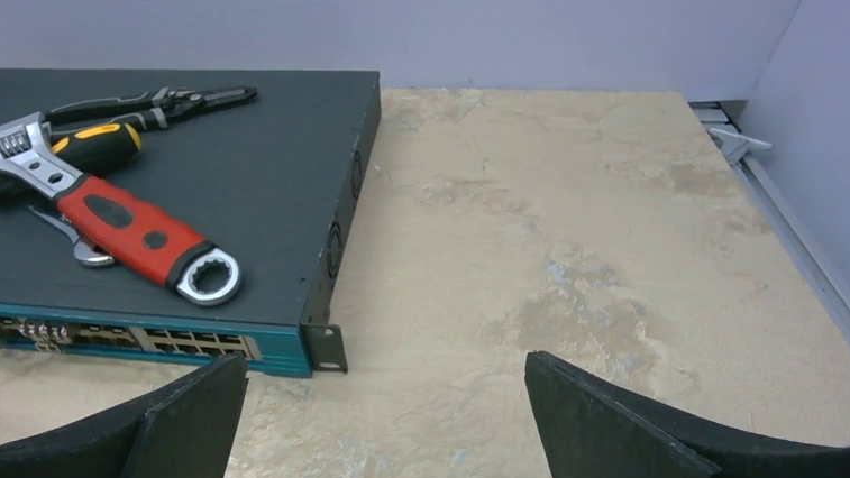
Am I to the right of the yellow-handled screwdriver at pixel x=98, y=147, meaning I should slide left? Answer yes or no.
=> Yes
How far in front of the tool tip does the yellow-handled screwdriver at pixel x=98, y=147 sit along the gripper's axis, ignoring sideways offset?
=> 21.0 cm
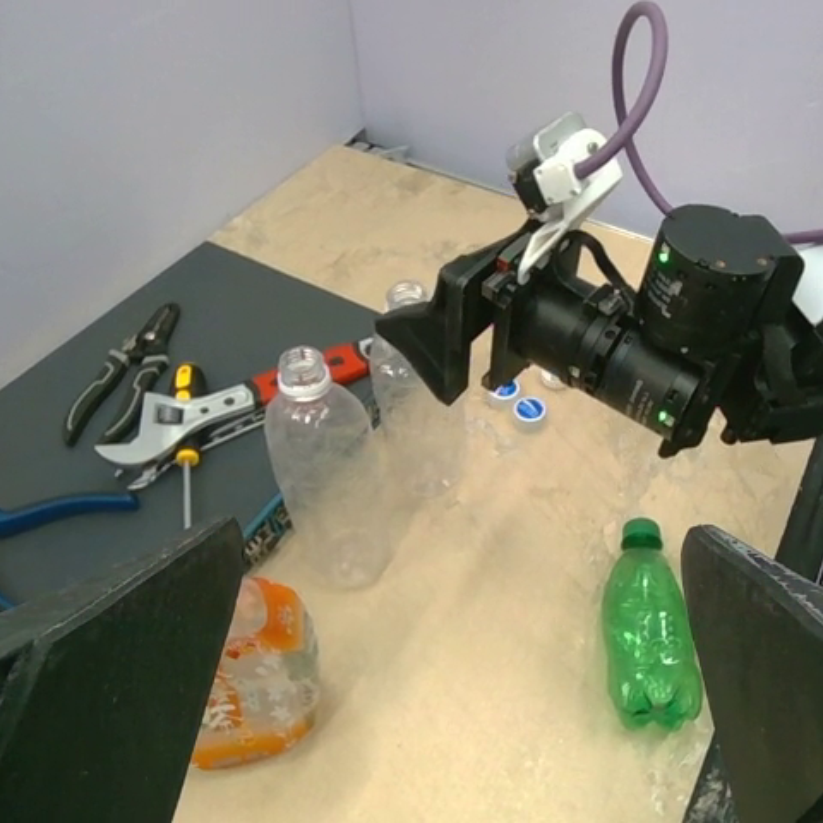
Am I to the right of the green bottle at pixel x=655, y=690, meaning I should slide left? Answer yes or no.
=> No
How far in front of the tool tip does the green bottle at pixel x=655, y=690 sit along the gripper's axis, ignoring sideways offset?
=> 10.9 cm
